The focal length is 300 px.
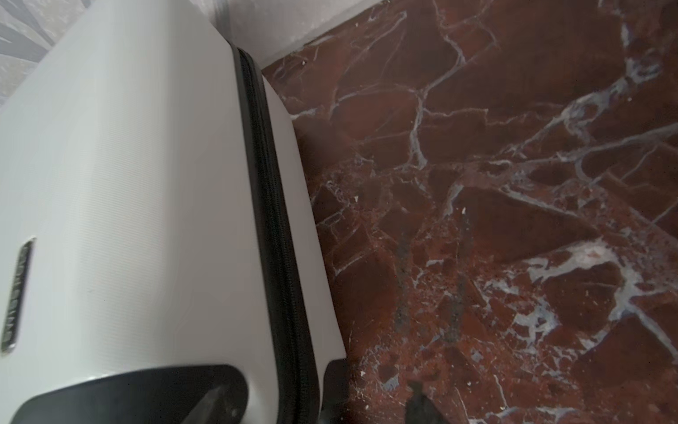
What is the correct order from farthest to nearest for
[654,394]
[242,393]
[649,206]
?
1. [649,206]
2. [654,394]
3. [242,393]

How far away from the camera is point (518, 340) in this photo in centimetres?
22.7

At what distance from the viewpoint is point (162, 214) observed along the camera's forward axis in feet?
0.49

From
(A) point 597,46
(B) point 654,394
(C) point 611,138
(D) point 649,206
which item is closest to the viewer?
(B) point 654,394

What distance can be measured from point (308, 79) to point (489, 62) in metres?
0.21

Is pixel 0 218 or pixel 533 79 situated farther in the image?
pixel 533 79

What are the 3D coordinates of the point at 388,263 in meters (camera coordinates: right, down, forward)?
(0.044, 0.046, 0.285)

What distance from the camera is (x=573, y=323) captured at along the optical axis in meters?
0.22

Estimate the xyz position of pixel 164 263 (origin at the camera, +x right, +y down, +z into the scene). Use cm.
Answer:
(-8.7, 2.4, 14.0)

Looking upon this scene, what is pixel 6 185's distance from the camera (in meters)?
0.20

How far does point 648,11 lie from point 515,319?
0.25 meters

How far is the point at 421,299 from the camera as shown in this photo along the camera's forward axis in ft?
0.86

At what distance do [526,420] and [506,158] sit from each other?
0.19 meters

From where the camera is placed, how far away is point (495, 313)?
23.8 centimetres

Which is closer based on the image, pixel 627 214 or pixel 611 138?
pixel 627 214

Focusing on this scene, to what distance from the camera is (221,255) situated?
16.5cm

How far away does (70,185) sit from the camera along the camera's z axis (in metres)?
0.16

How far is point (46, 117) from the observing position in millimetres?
200

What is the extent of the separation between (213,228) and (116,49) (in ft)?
0.46

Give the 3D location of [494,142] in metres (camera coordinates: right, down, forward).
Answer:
(0.135, -0.056, 0.284)

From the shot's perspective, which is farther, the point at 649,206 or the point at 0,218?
the point at 649,206

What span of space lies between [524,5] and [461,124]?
12.1 cm

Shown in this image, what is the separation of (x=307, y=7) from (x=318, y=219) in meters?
0.30
